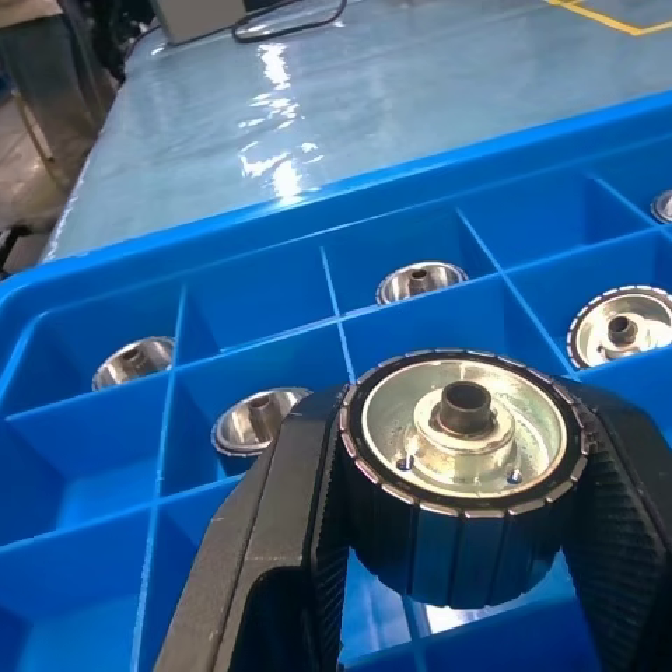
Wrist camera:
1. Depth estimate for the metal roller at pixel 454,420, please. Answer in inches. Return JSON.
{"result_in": 3.0}
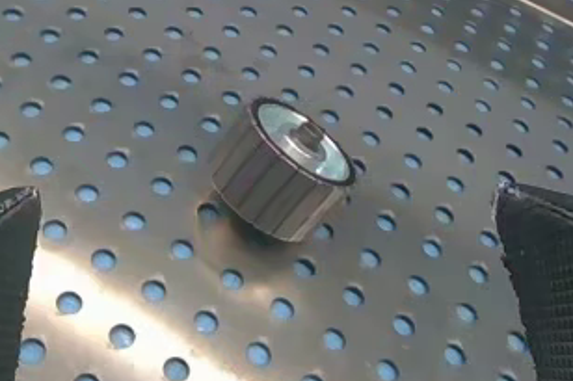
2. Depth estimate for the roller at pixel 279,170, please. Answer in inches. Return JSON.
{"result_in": 8.0}
